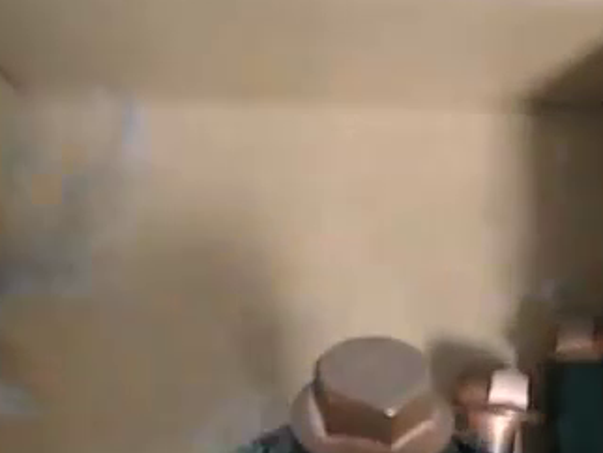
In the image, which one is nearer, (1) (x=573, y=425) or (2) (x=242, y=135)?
(1) (x=573, y=425)

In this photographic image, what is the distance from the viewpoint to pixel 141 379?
7.65 inches

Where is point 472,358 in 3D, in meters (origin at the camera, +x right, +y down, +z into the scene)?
(0.038, 0.029, 0.184)

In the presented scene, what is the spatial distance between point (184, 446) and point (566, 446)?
83 mm

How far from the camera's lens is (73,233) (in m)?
0.206

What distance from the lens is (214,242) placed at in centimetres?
20.2

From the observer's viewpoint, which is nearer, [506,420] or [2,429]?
[506,420]

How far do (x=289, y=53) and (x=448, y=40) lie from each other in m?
0.035

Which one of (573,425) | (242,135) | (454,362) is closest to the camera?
(573,425)

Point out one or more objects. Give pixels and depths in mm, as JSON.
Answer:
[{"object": "open brown cardboard box", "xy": [259, 49], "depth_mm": 187}, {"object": "copper-coloured hex-head bolt", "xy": [367, 403], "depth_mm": 104}]

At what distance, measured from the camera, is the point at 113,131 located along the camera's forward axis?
0.699 feet

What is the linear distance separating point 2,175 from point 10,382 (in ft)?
0.153

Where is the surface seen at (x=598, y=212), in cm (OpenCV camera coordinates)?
(6.9, -0.4, 19.1)

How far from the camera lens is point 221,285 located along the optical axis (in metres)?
0.198

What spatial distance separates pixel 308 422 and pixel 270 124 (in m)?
0.111

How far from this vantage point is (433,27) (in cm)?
17.2

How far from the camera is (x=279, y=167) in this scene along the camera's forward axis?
0.206 meters

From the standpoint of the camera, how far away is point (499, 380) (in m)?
0.165
